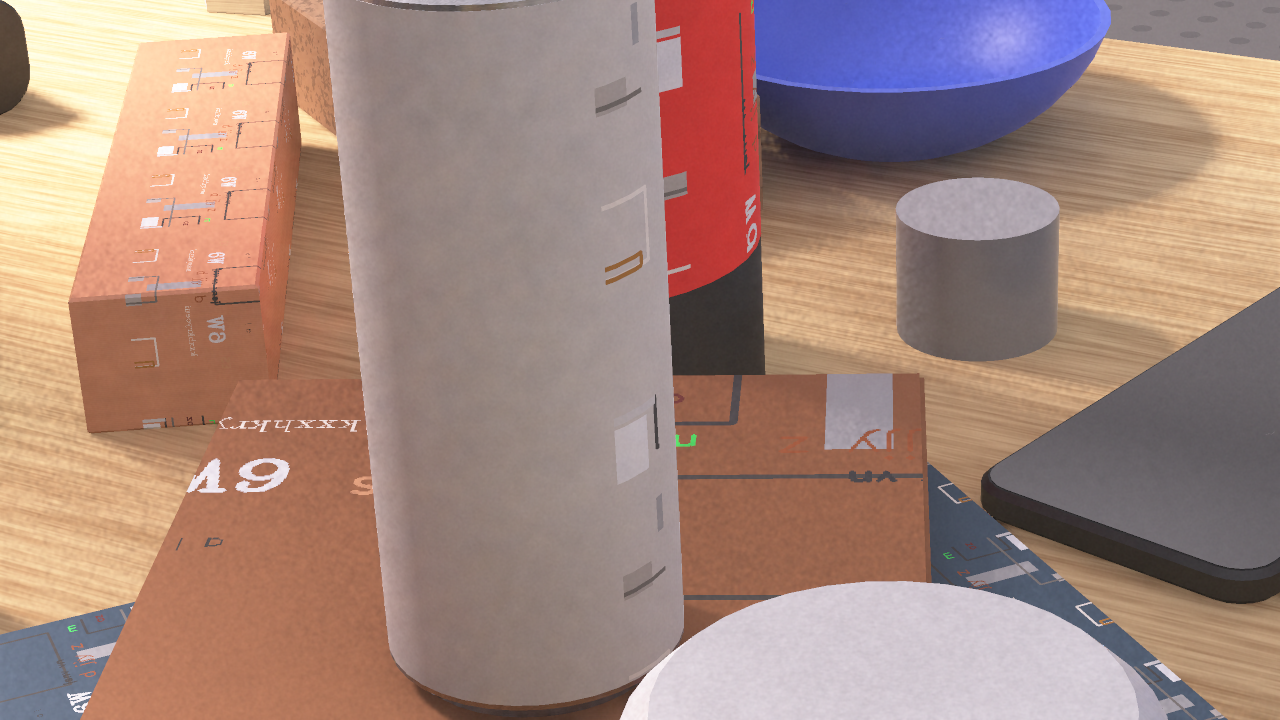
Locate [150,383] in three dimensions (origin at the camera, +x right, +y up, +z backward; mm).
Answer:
(-119, -6, -672)

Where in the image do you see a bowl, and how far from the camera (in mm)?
(916, 60), 870 mm

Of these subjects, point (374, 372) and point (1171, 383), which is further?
point (1171, 383)

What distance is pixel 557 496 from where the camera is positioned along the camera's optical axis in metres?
0.456

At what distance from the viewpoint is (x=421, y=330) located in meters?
0.446

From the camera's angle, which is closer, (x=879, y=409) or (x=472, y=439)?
(x=472, y=439)

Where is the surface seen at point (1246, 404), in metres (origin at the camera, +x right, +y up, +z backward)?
(0.141, -0.010, -0.644)

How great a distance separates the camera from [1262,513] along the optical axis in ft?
1.959

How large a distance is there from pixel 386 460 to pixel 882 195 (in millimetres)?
350

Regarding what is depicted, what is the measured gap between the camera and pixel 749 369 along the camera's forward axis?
666 mm

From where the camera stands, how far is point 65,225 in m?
0.800

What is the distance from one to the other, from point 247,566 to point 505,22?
0.503 feet

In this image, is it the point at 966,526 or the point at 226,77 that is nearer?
the point at 966,526

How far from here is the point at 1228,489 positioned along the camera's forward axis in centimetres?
60.7

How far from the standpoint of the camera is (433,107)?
1.400 feet

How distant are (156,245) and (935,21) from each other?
0.293 m

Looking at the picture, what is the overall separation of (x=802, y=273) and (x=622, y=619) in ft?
0.932

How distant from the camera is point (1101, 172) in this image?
2.618 feet
